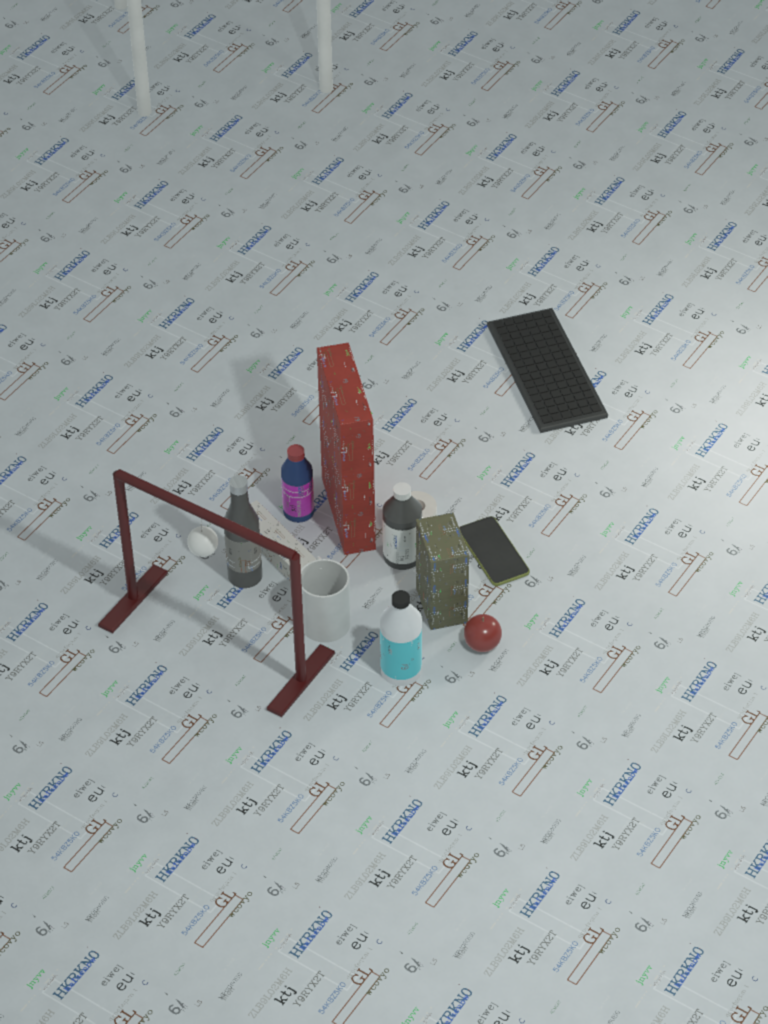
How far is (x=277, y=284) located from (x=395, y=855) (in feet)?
4.442

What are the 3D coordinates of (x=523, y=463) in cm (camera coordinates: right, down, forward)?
(24.9, -8.6, 456.0)

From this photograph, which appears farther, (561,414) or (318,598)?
(561,414)

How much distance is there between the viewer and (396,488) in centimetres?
429.1

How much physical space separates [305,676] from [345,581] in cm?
17.6

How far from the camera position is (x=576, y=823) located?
4.016m

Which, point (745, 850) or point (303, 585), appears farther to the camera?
point (303, 585)

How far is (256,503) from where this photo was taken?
4.441 metres

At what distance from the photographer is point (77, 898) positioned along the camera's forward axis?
12.888ft

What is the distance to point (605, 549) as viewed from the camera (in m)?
4.416

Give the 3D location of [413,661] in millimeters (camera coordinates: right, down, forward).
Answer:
(48, 244, 4176)

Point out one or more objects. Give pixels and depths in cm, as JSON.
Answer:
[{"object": "box", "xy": [442, 571], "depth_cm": 419.2}]

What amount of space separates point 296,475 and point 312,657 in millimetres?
339

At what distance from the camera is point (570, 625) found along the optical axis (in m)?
4.298

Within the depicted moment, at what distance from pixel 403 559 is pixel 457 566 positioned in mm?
196

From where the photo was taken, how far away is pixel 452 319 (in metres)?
4.823

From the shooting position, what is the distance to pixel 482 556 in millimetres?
4396

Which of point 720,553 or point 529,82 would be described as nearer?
point 720,553
